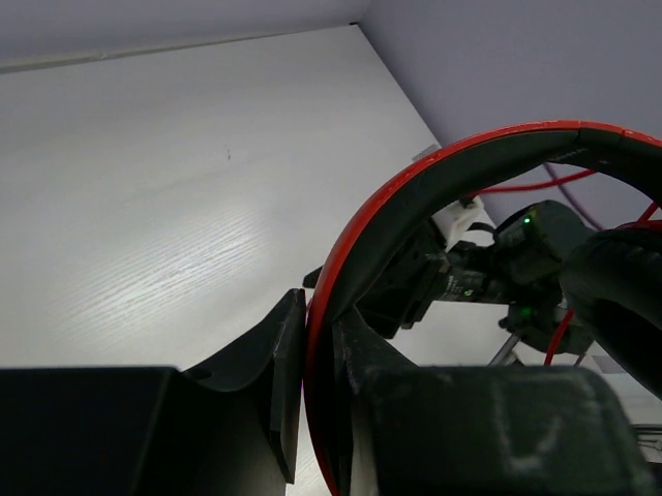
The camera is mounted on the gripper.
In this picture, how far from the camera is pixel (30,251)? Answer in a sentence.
Measured from the camera, pixel (30,251) is 427 mm away.

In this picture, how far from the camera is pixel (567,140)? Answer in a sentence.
Measured from the camera, pixel (567,140) is 124 mm away.

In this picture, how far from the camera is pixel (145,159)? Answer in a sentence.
Measured from the camera, pixel (145,159) is 525 mm away.

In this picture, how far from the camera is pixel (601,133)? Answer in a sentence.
Measured from the camera, pixel (601,133) is 125 mm away.

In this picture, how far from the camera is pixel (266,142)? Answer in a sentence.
Measured from the camera, pixel (266,142) is 631 mm away.

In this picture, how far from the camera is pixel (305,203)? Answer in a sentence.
Measured from the camera, pixel (305,203) is 627 mm away.

